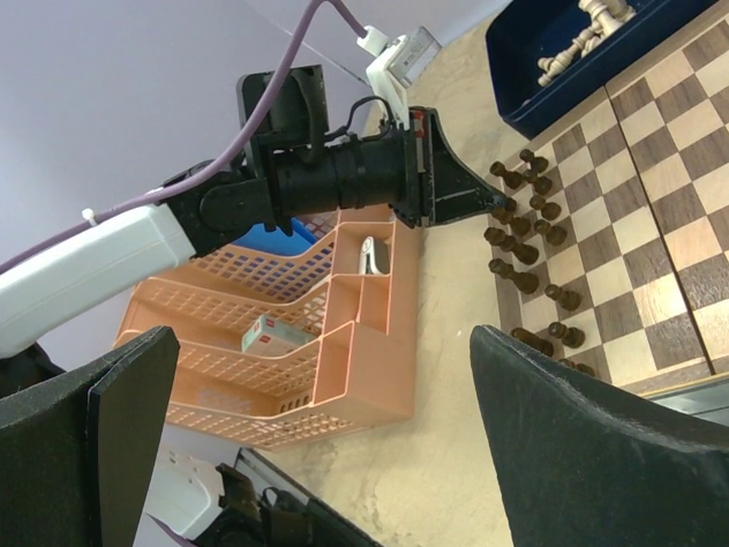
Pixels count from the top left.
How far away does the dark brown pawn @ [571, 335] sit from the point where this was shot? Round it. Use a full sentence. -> The photo places the dark brown pawn @ [571, 335] at a depth of 37 centimetres.
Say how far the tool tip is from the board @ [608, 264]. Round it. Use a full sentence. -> Measured at the fingertips, my distance to the board @ [608, 264] is 31 centimetres.
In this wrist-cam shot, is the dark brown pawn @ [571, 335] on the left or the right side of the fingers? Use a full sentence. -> Measured against the claw, the dark brown pawn @ [571, 335] lies right.
